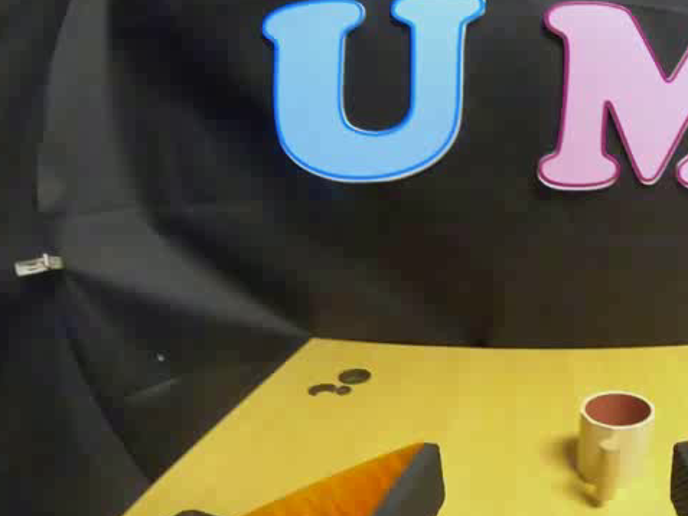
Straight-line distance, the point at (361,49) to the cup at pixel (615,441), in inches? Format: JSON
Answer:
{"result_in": 24.8}
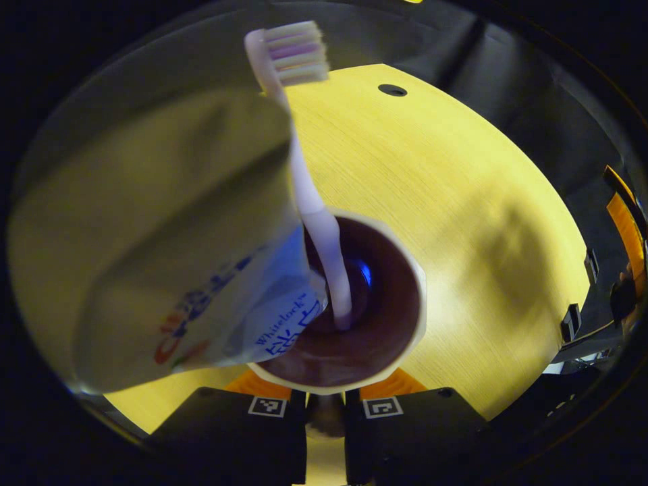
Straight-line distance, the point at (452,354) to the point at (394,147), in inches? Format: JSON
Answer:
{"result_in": 11.5}
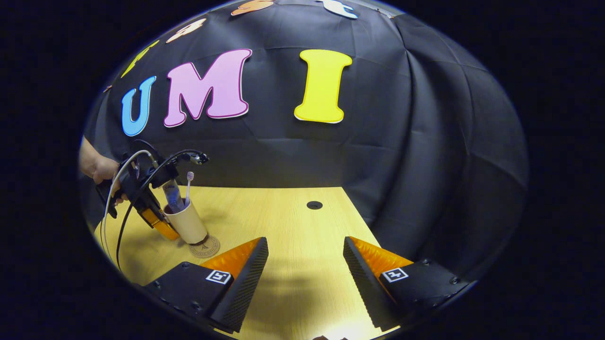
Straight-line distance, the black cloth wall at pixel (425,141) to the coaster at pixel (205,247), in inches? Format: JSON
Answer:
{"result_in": 29.2}
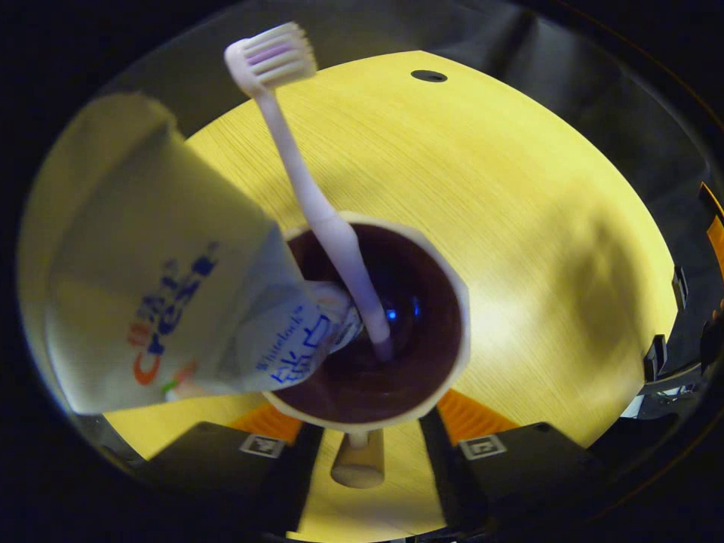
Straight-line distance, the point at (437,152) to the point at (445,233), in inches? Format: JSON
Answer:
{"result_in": 3.8}
